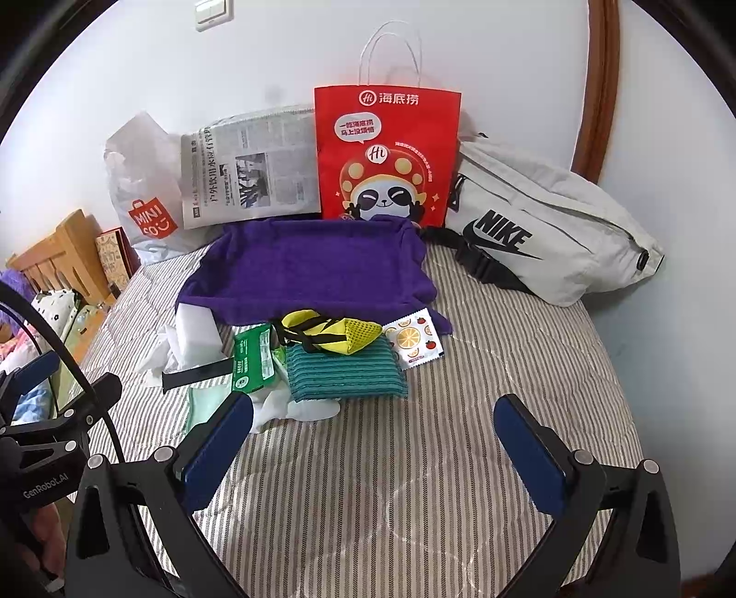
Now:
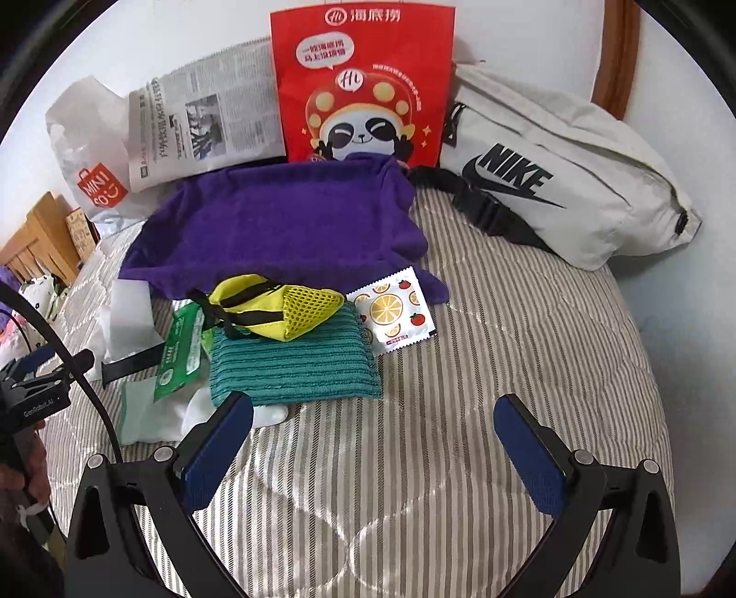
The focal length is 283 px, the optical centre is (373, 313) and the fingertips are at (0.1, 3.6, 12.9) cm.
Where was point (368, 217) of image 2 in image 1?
[390, 268]
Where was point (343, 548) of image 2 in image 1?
[381, 506]
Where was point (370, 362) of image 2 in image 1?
[399, 372]
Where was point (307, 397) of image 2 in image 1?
[362, 392]
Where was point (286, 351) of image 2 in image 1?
[345, 362]
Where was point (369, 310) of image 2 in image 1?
[396, 339]
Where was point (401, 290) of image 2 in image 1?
[419, 324]
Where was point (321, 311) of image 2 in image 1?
[369, 336]
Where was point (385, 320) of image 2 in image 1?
[408, 345]
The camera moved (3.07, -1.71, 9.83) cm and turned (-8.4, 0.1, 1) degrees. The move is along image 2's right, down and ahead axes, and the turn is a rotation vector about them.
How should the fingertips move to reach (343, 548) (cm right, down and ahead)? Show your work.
Same point in image 1: (381, 506)
Lens distortion: too large to triangulate
Depth: about 14.5 cm
Right of the camera: about -2.1 cm
Down from the camera: about 16.4 cm
Offset = (right, down, depth) - fingertips = (-2.1, 16.4, 14.5) - (0.1, 3.6, 12.9) = (-2.2, 12.8, 1.6) cm
Between the fingers? no
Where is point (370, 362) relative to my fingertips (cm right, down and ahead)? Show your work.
Same point in image 1: (399, 372)
Lens distortion: small
With the camera's turn undone = (399, 372) rotated by (8.4, -0.1, -1) degrees = (399, 329)
Disparity in y = 329 - 362 = -33 px
Pixels from centre = 329 - 313 = 16 px
Depth = (focal length * move down - pixels from centre * move ahead) / disparity = (283 * (-1.71) - 16 * 9.83) / (-33) = (-483.93 - 157.28) / (-33) = -641.21 / (-33) = 19.4 cm
Right of the camera = (x - centre x) * depth / focal length = (370 - 373) * 19.4 / 283 = -0.2 cm
Down from the camera = (y - centre y) * depth / focal length = (362 - 313) * 19.4 / 283 = 3.4 cm
Offset = (right, down, depth) - fingertips = (-0.2, 3.4, 19.4) - (0.1, 3.6, 12.9) = (-0.3, -0.2, 6.5) cm
Between the fingers? no
